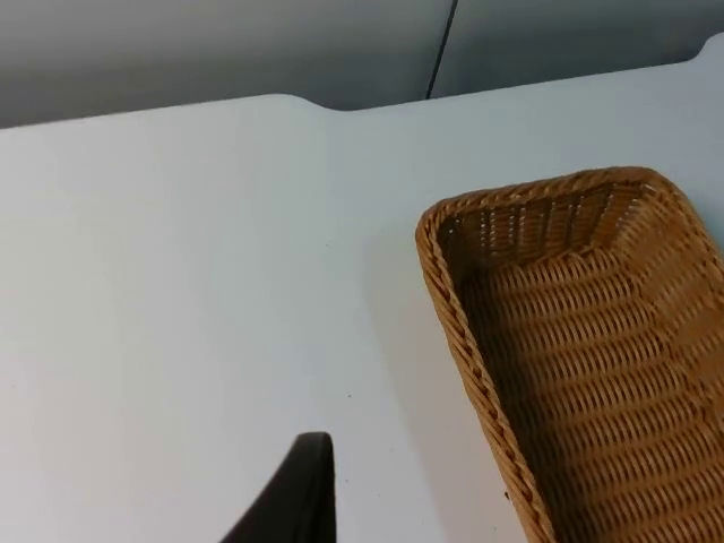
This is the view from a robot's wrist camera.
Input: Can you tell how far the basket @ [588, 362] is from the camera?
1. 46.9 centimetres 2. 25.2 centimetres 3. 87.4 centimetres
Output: 1.
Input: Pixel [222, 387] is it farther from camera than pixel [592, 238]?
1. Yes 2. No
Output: 2.
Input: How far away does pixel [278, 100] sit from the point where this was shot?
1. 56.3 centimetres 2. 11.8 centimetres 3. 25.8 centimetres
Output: 1.
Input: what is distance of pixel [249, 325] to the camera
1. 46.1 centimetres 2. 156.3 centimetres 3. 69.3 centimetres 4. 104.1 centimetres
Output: 1.
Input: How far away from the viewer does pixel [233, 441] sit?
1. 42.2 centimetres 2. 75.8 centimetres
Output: 1.
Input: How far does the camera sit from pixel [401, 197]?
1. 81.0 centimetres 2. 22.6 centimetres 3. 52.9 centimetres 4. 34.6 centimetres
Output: 3.
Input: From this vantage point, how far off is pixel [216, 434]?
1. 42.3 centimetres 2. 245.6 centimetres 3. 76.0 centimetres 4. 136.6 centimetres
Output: 1.
